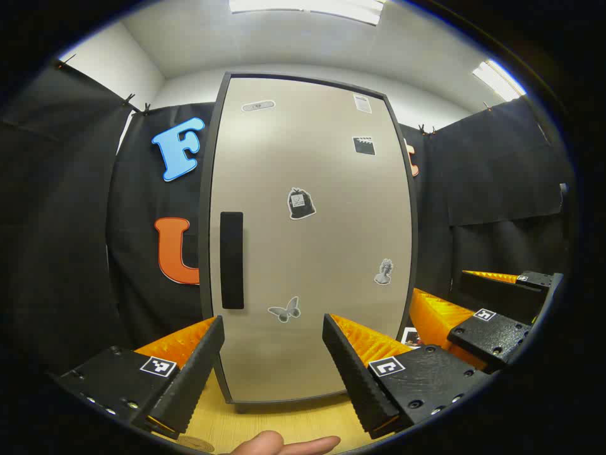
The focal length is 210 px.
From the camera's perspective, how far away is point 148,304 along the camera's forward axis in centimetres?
58.3

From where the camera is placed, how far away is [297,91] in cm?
29.7

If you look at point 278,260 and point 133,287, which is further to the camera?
point 133,287

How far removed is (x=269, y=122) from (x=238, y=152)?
79mm

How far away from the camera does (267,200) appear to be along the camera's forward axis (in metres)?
0.271

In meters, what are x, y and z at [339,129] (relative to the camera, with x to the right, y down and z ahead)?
(0.066, -0.187, 0.304)

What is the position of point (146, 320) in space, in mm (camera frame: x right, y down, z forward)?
(-645, 449, 574)

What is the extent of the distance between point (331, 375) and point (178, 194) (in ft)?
2.681

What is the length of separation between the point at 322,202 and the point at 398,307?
24.5 cm

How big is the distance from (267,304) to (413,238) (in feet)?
0.873

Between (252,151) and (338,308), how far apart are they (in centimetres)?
29.5

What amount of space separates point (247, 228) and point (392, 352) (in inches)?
9.19

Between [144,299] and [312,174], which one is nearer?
[312,174]

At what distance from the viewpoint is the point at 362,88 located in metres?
0.332

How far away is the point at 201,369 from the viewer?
71 mm

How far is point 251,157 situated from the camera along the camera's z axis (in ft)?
0.891

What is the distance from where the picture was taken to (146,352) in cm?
6.0

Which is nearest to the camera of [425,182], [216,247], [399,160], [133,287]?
[216,247]

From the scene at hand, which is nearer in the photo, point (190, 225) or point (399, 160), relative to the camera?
point (399, 160)

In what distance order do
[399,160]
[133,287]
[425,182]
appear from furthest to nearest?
1. [425,182]
2. [133,287]
3. [399,160]

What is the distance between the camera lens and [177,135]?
68.7cm

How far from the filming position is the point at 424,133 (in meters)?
1.011

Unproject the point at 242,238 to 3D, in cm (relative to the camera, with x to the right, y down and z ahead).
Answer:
(-7.3, 1.5, 23.8)
